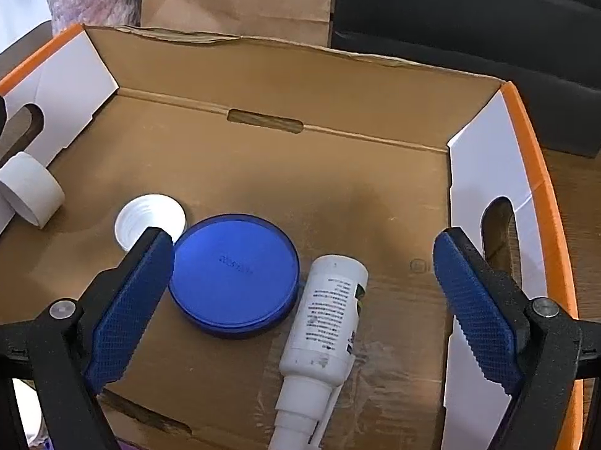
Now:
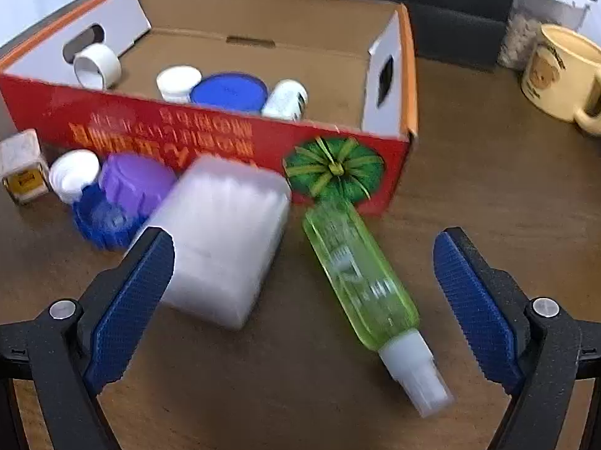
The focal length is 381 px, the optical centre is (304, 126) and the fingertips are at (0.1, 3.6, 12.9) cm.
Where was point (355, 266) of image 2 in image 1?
out of view
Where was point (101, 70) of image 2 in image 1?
[27, 204]
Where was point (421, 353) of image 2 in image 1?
out of view
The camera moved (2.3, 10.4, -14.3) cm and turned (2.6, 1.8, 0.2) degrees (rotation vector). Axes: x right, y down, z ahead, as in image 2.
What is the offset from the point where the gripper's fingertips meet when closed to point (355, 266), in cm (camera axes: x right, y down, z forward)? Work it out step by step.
In image 1: out of view, so can't triangulate
Depth ≈ 17.7 cm
Right of the camera ≈ 2.5 cm
Down from the camera ≈ 6.9 cm
Offset = (right, down, depth) - fingertips = (2.5, 6.9, 17.7) - (0.1, 3.6, 12.9) = (2.4, 3.3, 4.8) cm
Is that point where the fingertips would close? no
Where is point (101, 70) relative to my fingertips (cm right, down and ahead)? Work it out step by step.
In image 1: (27, 204)
Lens distortion: too large to triangulate
Depth ≈ 30.5 cm
Right of the camera ≈ -18.2 cm
Down from the camera ≈ -5.0 cm
Offset = (right, down, depth) - fingertips = (-18.2, -5.0, 30.5) - (0.1, 3.6, 12.9) = (-18.3, -8.6, 17.6) cm
Is that point where the fingertips would close? no
